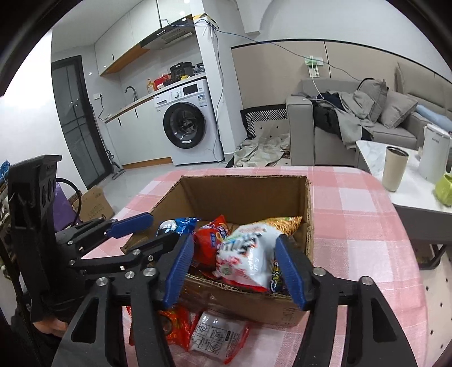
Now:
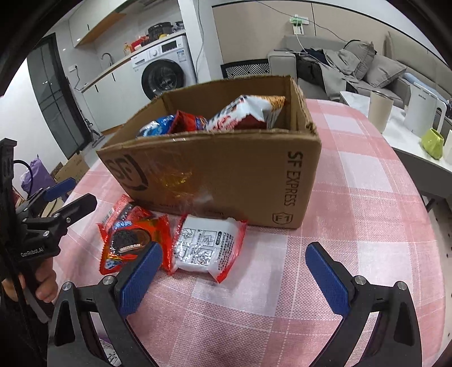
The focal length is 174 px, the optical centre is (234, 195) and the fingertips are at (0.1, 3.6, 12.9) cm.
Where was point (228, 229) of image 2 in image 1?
[236, 329]
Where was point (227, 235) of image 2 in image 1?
[235, 333]
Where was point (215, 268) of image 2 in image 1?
[223, 356]
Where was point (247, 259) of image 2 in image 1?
[249, 347]
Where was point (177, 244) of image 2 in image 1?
[194, 334]
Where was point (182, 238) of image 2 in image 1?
[199, 330]
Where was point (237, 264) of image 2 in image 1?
[241, 350]
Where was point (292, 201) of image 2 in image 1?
[288, 319]
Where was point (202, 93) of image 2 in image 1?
[221, 186]
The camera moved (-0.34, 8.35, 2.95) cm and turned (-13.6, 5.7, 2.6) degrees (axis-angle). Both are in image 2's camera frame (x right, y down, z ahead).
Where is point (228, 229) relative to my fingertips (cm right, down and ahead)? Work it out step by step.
In image 1: (236, 329)
Lens distortion: too large to triangulate
Depth ≈ 16.3 cm
Right of the camera = (x − centre x) × depth ÷ focal length = (228 − 234) × 16.3 ÷ 174 = -0.6 cm
Down from the camera = (y − centre y) × depth ÷ focal length = (229 − 195) × 16.3 ÷ 174 = 3.2 cm
Offset = (right, down, depth) − fingertips = (-0.6, 3.2, 16.3) − (0.1, 3.6, 12.9) = (-0.7, -0.4, 3.4) cm
Would the fingertips close on that exact spot? no
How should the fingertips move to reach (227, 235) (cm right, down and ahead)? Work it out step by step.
In image 1: (235, 333)
Lens distortion: too large to triangulate
Depth ≈ 16.0 cm
Right of the camera = (x − centre x) × depth ÷ focal length = (227 − 234) × 16.0 ÷ 174 = -0.6 cm
Down from the camera = (y − centre y) × depth ÷ focal length = (235 − 195) × 16.0 ÷ 174 = 3.7 cm
Offset = (right, down, depth) − fingertips = (-0.6, 3.7, 16.0) − (0.1, 3.6, 12.9) = (-0.7, 0.1, 3.1) cm
Would the fingertips close on that exact spot? no
